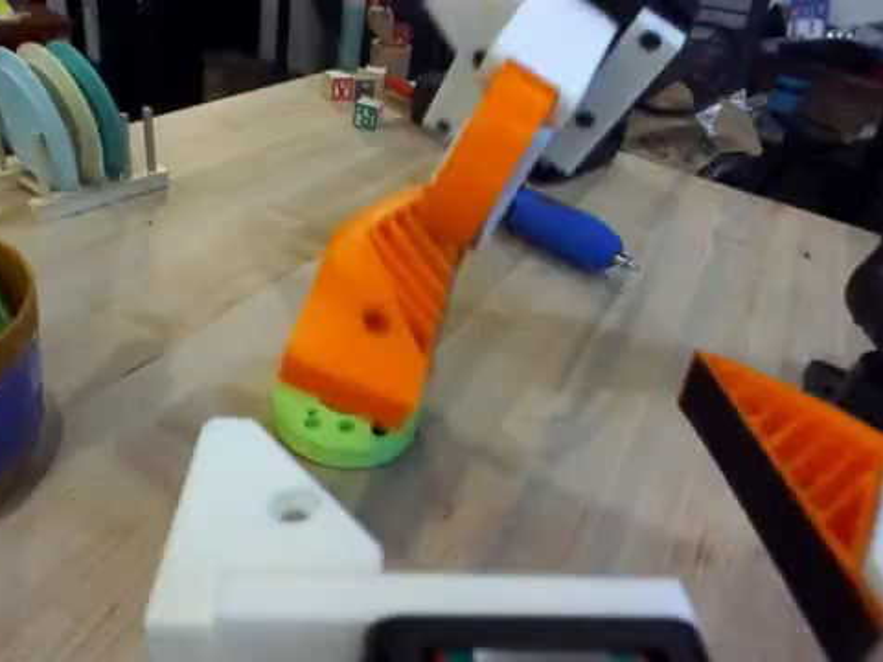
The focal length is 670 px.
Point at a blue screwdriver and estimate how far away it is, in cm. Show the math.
Pixel: (550, 223)
Edge pixels: (562, 258), (585, 212)
Size in the image = √((585 - 562)² + (258 - 212)²) = 51 px
Physical size ≈ 4.6 cm
Distance = focal length · physical size / size in the image = 670 · 4.6 / 51 = 60.4 cm
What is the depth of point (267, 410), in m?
0.406
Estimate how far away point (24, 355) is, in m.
0.294
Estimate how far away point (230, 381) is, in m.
0.422
